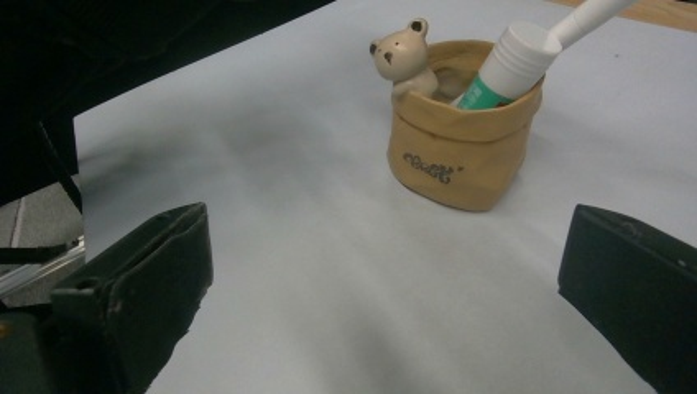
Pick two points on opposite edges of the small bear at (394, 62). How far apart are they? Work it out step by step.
Physical size ≈ 2.5 cm
Edges: (376, 65), (426, 57)
Size in pixels = √((426 - 376)² + (65 - 57)²) = 51 px
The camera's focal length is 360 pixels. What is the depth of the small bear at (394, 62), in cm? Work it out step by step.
Depth = focal length × physical size / size in pixels = 360 × 2.5 / 51 = 17.6 cm
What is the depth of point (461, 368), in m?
0.17
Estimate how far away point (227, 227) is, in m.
0.25
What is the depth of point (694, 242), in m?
0.18
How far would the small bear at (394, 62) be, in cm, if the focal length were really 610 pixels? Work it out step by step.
Depth = focal length × physical size / size in pixels = 610 × 2.5 / 51 = 29.9 cm
